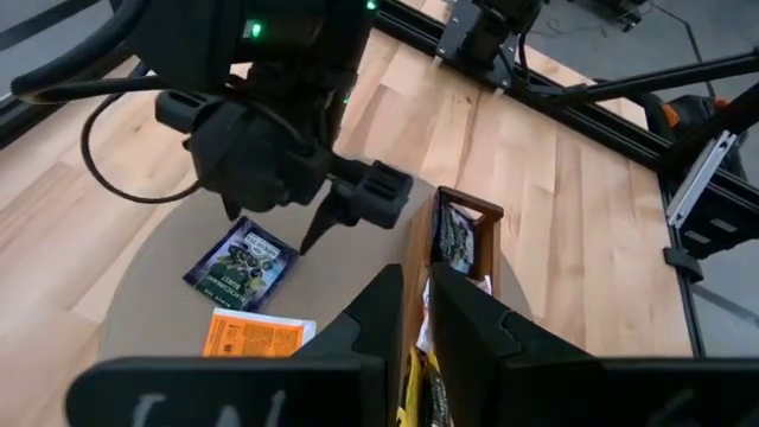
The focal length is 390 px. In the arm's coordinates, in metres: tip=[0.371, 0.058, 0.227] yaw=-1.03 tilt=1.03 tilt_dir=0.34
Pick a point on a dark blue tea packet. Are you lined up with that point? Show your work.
Dark blue tea packet: at (241, 271)
Going straight down, the gripper lands at: (301, 422)
Error right in the image: about -0.066 m
Error up in the image: about 0.108 m
Image right, in the arm's axes = (cos(yaw), sin(yaw)) = (cos(-1.03), sin(-1.03)) = (0.515, -0.857)
Image up, in the arm's axes = (-sin(yaw), cos(yaw)) = (0.857, 0.515)
Move = error right * image right + error up * image up = -0.066 * (0.515, -0.857) + 0.108 * (0.857, 0.515) = (0.059, 0.112) m
New position = tip + move = (0.371, 0.058) + (0.059, 0.112) = (0.430, 0.170) m
Distance to move = sqrt(0.059^2 + 0.112^2) = 0.127 m
Lined up (within 0.02 m)? 0.127 >= 0.02, so no
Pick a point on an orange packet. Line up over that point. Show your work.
Orange packet: at (246, 333)
Going straight down, the gripper lands at: (301, 422)
Error right in the image: about -0.051 m
Error up in the image: about 0.056 m
Image right, in the arm's axes = (cos(yaw), sin(yaw)) = (cos(-1.03), sin(-1.03)) = (0.515, -0.857)
Image up, in the arm's axes = (-sin(yaw), cos(yaw)) = (0.857, 0.515)
Move = error right * image right + error up * image up = -0.051 * (0.515, -0.857) + 0.056 * (0.857, 0.515) = (0.022, 0.073) m
New position = tip + move = (0.371, 0.058) + (0.022, 0.073) = (0.393, 0.131) m
Distance to move = sqrt(0.022^2 + 0.073^2) = 0.076 m
Already lined up (within 0.02 m)? 0.076 >= 0.02, so no
